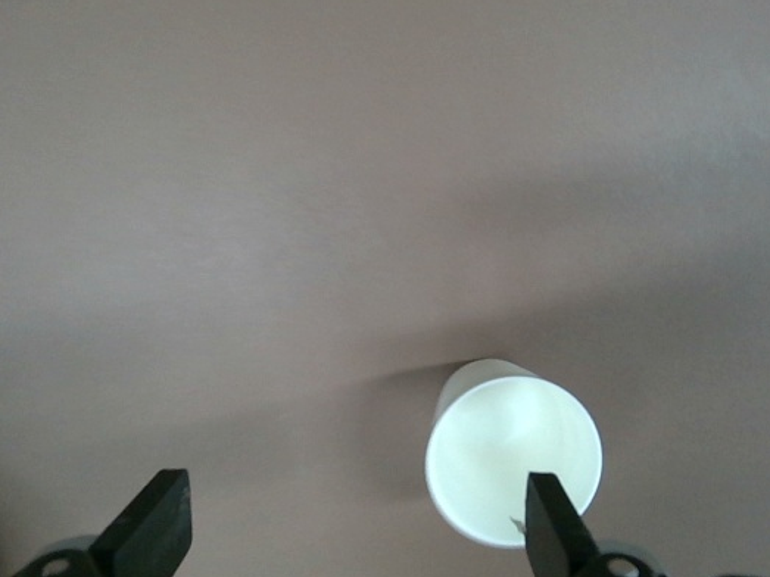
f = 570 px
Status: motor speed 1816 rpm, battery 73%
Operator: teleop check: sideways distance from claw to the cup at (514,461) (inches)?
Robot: right 3.1 in
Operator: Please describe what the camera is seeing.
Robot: The camera looks at a plain greyish-brown surface with soft shadows across it. A white cup sits toward the lower right with its open top facing the camera, and there is a small greyish mark or bit near its rim. Two black gripper fingers reach in from the bottom edge, the right one overlapping the cup.
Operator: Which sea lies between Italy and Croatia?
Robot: The Adriatic Sea
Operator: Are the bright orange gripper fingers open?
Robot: The gripper fingers are black rather than orange, and they are apart.
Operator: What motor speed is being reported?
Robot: The reported motor speed is 1816 rpm.
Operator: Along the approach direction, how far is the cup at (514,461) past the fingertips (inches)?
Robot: 6.0 in
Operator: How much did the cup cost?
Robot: I can't tell what the cup cost from a photo.
